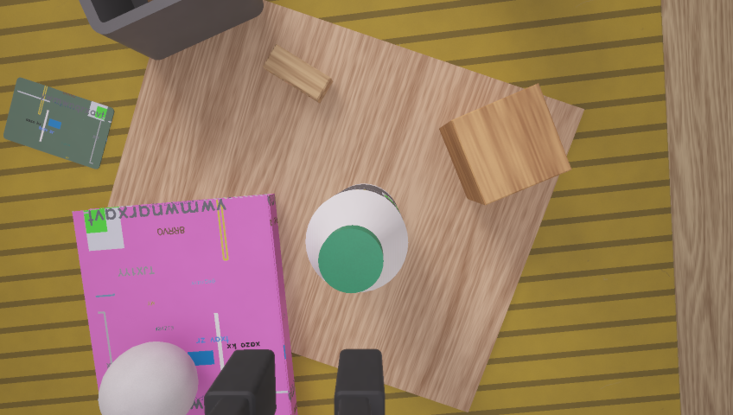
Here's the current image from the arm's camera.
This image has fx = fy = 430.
Of the block near 505,146 and the book near 188,284, the one in front from the camera's view is the block.
The distance from the camera to the bottle near 357,245 is 7.7 inches.
Of the ball near 149,381 and the card near 58,123, the one sitting further away is the card.
From the lens, point 710,95 is about 49.2 inches away.
The depth of point 28,271 is 14.9 inches.
From the viewpoint of this photo, point 667,365 is 14.5 inches away.
